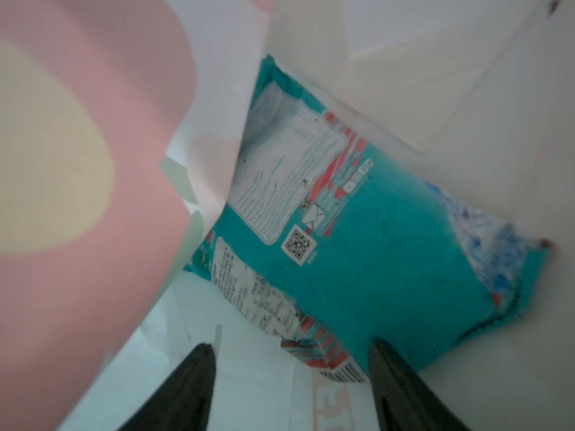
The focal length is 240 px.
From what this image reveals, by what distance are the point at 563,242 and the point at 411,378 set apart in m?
0.063

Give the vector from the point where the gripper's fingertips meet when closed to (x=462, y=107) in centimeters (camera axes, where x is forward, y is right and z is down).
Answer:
(0.7, 7.3, -9.4)

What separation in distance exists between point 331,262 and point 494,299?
55 mm

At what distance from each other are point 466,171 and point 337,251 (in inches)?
2.47

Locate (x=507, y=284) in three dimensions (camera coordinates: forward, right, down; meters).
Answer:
(0.079, 0.074, 0.022)

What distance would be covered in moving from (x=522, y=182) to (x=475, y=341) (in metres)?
0.056

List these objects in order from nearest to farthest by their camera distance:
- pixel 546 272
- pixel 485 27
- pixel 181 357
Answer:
pixel 546 272 → pixel 485 27 → pixel 181 357

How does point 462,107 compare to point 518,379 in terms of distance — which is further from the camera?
point 462,107

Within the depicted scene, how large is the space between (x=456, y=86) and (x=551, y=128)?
0.039 meters

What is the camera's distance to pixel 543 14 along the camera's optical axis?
0.085 m

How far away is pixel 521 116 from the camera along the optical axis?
0.282 feet

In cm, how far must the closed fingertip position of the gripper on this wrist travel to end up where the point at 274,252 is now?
3.7

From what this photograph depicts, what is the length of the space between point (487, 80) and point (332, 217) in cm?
8.2

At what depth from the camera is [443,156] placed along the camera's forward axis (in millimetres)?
106

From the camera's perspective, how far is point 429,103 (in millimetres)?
114

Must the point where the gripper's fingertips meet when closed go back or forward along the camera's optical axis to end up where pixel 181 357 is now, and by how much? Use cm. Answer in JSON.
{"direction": "forward", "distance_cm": 9.4}

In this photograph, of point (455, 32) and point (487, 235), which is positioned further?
point (455, 32)

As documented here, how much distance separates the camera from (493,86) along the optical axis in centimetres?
9.4

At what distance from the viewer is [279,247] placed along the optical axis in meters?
0.097

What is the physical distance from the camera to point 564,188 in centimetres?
7.5

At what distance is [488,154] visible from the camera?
0.305 ft

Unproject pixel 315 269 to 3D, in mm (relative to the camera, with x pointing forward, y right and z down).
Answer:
(94, 11, 20)

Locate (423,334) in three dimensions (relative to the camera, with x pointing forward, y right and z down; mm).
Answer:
(86, 49, 40)

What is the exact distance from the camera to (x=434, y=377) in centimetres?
9.8

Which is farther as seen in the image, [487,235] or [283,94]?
[283,94]

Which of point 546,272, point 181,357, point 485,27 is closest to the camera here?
point 546,272
